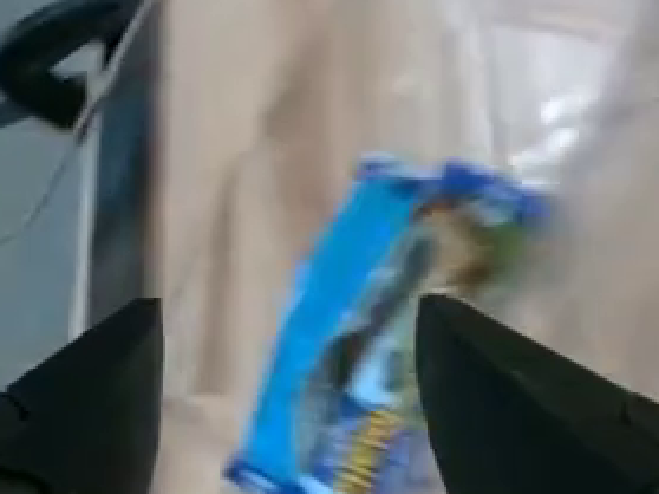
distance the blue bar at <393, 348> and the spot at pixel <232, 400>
Close to 8.3 cm.
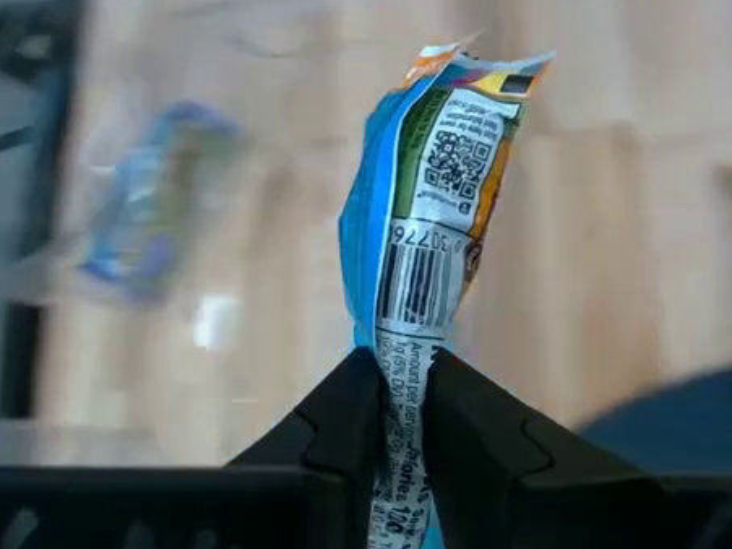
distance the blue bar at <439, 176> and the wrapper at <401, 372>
Close to 3.5 cm.
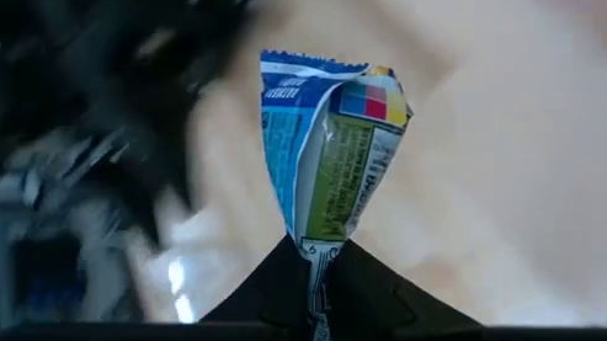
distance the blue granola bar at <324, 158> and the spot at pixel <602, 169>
Close to 17.7 cm.
